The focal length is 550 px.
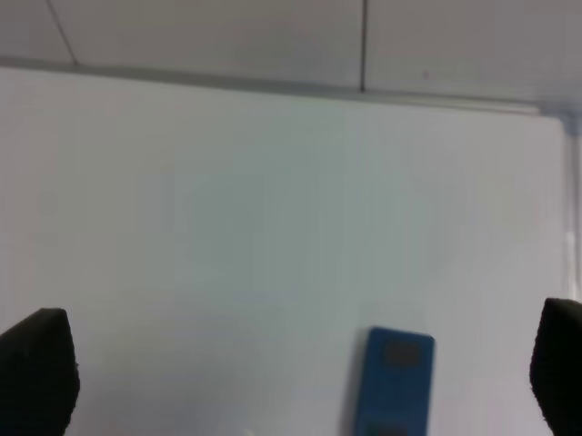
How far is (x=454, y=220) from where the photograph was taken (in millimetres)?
560

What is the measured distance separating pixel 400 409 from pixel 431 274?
135 millimetres

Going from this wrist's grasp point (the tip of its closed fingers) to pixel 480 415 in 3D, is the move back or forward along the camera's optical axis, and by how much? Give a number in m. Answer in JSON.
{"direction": "forward", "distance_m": 0.328}

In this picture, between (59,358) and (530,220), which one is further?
(530,220)

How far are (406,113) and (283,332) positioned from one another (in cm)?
29.4

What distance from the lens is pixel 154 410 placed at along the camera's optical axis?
47.2 cm

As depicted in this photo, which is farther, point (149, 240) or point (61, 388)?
point (149, 240)

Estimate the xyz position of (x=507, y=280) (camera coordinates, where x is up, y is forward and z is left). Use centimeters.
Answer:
(-5.7, 52.0, -20.0)

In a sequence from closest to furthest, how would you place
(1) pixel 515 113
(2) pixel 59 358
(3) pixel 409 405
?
(2) pixel 59 358 → (3) pixel 409 405 → (1) pixel 515 113

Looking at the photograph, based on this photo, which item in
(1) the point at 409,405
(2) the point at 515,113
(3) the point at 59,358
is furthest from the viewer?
(2) the point at 515,113

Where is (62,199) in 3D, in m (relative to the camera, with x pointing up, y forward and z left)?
(0.020, 0.587, 0.242)

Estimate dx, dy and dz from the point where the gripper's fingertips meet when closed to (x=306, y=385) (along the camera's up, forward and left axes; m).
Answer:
(-0.112, 0.352, -0.009)

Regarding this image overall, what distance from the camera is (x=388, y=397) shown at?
45.4 centimetres

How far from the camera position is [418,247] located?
545 mm

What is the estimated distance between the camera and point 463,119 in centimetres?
62.5

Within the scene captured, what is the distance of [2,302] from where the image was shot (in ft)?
1.75

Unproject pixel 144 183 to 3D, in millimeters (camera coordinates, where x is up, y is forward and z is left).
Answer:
(38, 594, 159)

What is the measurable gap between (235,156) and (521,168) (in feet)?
1.00

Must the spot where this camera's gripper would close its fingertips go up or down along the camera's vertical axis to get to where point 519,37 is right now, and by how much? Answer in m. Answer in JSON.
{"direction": "up", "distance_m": 0.198}

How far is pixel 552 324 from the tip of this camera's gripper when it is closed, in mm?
55

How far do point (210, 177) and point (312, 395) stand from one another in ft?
0.84

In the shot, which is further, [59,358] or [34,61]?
[34,61]

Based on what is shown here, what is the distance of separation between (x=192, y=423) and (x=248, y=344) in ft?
0.26

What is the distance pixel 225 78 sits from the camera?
636 millimetres

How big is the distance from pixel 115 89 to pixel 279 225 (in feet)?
0.89

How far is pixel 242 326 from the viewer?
507 mm

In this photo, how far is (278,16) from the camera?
544 mm
